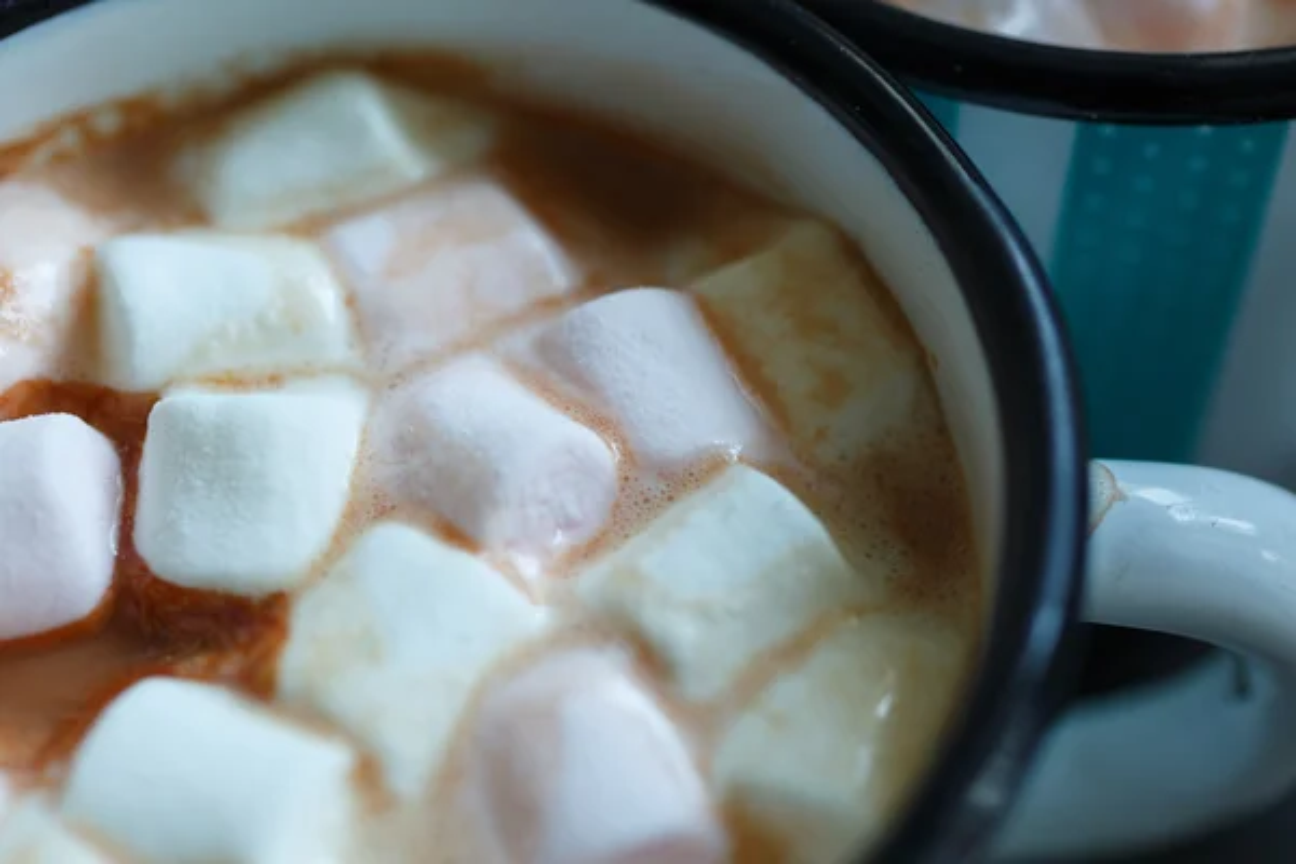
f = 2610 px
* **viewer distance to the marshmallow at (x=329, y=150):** 7 in
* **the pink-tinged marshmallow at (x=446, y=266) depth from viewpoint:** 6 in
